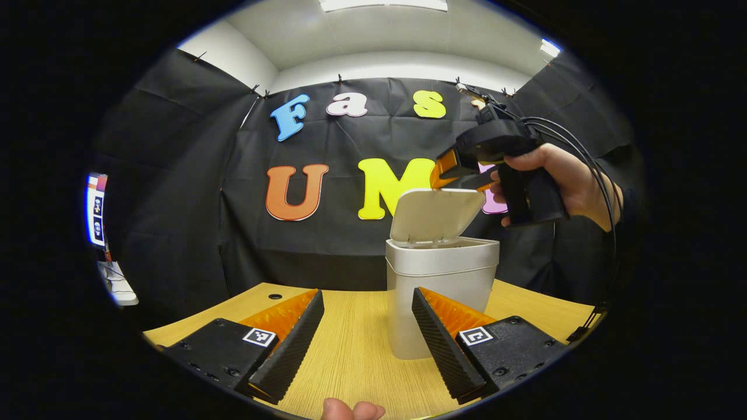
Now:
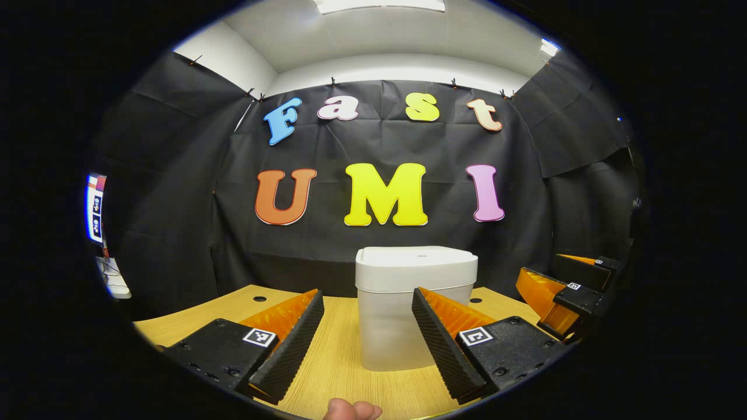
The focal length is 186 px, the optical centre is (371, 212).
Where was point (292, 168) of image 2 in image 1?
[302, 164]
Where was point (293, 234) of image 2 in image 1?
[307, 230]
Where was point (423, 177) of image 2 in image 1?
[433, 171]
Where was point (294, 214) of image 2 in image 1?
[307, 210]
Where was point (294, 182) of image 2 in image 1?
[306, 178]
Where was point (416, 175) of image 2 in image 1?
[426, 169]
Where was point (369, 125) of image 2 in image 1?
[378, 122]
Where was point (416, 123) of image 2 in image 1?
[424, 120]
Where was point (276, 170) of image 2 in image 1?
[287, 165]
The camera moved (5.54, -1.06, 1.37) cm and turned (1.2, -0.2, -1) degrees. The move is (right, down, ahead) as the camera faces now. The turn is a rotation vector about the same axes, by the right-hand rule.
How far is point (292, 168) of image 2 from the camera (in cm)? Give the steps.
In image 1: (302, 164)
Lens distortion: too large to triangulate
Estimated depth: about 75.0 cm
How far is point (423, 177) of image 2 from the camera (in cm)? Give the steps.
In image 1: (433, 171)
Lens distortion: too large to triangulate
Estimated depth: about 72.2 cm
